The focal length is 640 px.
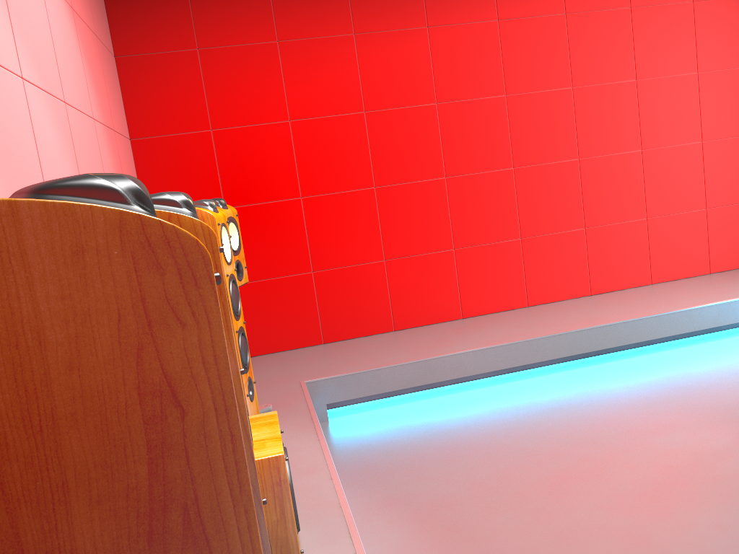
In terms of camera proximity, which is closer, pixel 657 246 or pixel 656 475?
pixel 656 475

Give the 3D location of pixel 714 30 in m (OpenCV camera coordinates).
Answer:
(2.52, -1.80, 4.66)

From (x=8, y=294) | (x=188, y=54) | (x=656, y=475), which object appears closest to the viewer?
(x=8, y=294)

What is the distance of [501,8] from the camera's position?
434 centimetres

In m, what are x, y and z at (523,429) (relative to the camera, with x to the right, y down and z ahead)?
(0.75, 0.74, 3.12)

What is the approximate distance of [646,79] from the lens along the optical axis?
460 centimetres

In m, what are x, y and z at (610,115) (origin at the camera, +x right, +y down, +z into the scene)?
(1.72, -1.16, 4.58)

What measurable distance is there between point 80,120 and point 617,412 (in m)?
2.83

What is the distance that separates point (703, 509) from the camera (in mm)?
2232

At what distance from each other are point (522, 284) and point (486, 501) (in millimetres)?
2349

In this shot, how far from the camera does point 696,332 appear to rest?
4226 mm

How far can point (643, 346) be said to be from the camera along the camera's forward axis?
13.6 ft

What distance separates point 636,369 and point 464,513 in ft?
5.95

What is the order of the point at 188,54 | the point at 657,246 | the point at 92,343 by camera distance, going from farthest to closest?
1. the point at 657,246
2. the point at 188,54
3. the point at 92,343

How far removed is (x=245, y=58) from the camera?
13.3ft

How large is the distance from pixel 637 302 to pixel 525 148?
1295 mm

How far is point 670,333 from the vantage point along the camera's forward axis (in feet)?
13.0

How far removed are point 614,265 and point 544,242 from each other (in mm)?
588

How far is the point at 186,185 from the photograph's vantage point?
407cm

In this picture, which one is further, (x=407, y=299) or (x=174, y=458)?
(x=407, y=299)

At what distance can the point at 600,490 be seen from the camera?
245 centimetres

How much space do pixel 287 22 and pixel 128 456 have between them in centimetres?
405

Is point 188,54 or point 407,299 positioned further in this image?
point 407,299
